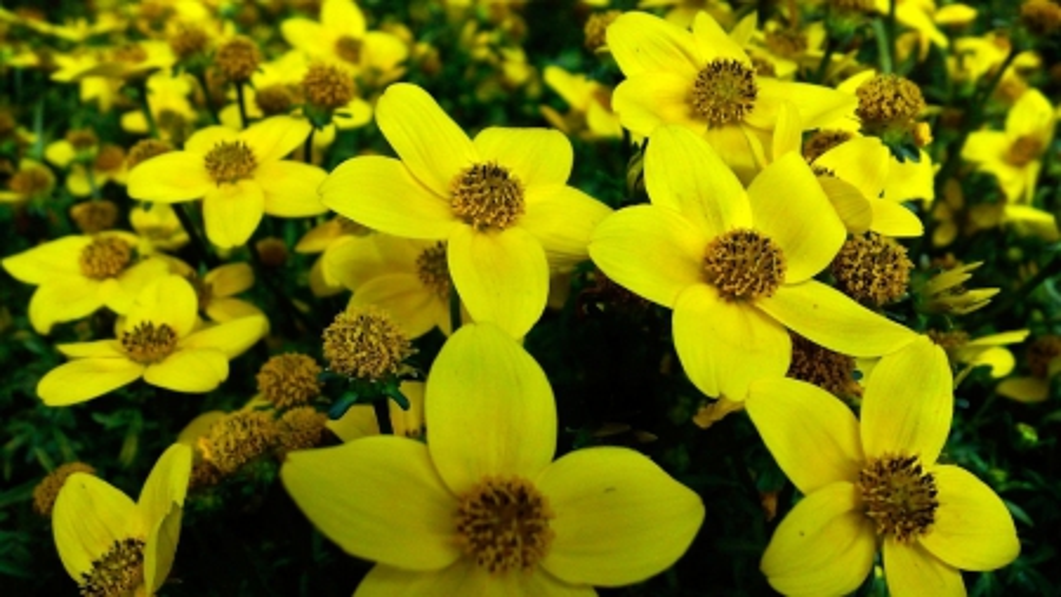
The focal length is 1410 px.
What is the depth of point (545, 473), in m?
0.129
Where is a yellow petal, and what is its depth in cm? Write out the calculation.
Location: (378, 501)
Edges: (288, 458), (458, 548)
Size in pixels = √((458 − 288)² + (548 − 458)²) = 192 px
True size ≈ 1.7 cm
Depth = focal length × true size ÷ size in pixels = 1410 × 1.7 ÷ 192 = 12.5 cm
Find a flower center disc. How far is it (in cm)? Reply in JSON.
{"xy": [505, 525], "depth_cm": 12.3}
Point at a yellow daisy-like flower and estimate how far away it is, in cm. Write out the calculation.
Location: (736, 265)
Edges: (644, 168), (878, 355)
Size in pixels = √((878 − 644)² + (355 − 168)²) = 300 px
True size ≈ 3.1 cm
Depth = focal length × true size ÷ size in pixels = 1410 × 3.1 ÷ 300 = 14.6 cm
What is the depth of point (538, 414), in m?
0.129
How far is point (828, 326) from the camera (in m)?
0.142
